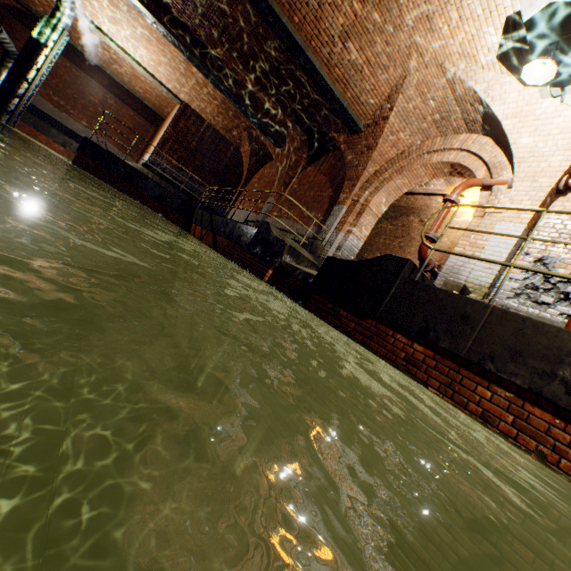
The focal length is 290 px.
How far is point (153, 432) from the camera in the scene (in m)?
5.57

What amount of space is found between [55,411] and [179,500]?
9.49ft

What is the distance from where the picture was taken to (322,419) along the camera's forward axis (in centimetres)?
423

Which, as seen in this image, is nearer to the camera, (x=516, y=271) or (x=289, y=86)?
(x=516, y=271)

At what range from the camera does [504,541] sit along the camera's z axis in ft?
8.11

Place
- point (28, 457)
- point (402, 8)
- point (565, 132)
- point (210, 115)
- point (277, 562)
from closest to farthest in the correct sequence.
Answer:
point (277, 562)
point (28, 457)
point (565, 132)
point (402, 8)
point (210, 115)

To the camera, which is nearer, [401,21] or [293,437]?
[293,437]

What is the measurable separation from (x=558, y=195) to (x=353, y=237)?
15.6ft

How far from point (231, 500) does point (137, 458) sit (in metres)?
1.81

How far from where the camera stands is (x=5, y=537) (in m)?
3.30

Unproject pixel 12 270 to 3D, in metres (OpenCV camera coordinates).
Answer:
(-8.94, -0.48, 9.37)

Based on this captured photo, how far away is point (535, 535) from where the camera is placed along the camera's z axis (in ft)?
7.76

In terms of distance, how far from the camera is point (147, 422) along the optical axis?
18.8 feet

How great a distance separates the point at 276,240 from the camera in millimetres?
7262

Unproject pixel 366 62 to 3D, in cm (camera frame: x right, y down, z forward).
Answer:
(197, -544, 698)

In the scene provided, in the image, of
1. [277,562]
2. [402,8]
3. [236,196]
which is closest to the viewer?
[277,562]

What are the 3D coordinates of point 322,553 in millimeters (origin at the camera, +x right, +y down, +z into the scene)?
(448, 3243, 3453)

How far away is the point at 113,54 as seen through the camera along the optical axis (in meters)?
15.0

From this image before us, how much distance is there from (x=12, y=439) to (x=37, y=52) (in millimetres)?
14899

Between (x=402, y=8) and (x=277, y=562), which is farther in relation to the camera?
(x=402, y=8)

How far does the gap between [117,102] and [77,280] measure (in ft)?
55.9

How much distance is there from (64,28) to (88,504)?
16723 millimetres

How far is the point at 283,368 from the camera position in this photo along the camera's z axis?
527 centimetres
